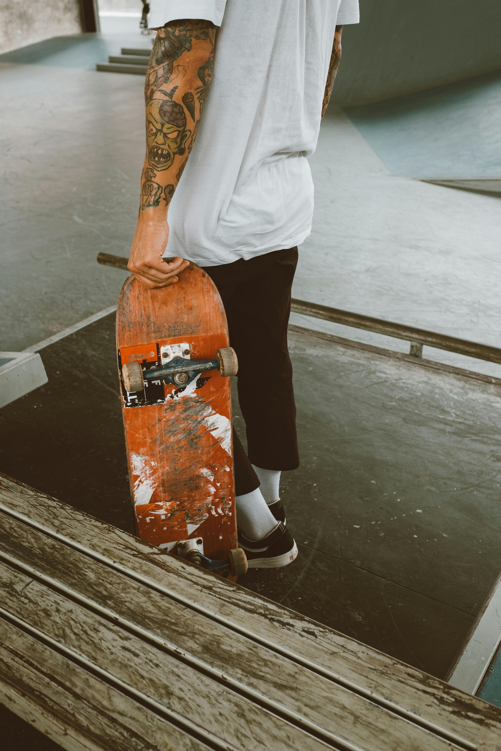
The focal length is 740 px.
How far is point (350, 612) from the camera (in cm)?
169.9
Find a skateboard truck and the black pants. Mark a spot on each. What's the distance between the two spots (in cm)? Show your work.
Skateboard truck: pixel (179, 369), depth ≈ 147.3 cm
Black pants: pixel (260, 360), depth ≈ 161.0 cm
Difference in the image plane ≈ 16.7 cm
Depth difference = 161.0 − 147.3 = 13.7 cm
Straight-line distance = √(difference in the image plane² + depth difference²) = √(16.7² + 13.7²) = 21.6 cm
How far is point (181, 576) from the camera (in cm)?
129.3
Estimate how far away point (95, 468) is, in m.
2.11
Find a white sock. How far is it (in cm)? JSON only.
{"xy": [254, 515], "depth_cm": 171.7}
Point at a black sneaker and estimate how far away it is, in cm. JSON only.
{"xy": [269, 549], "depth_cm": 176.5}
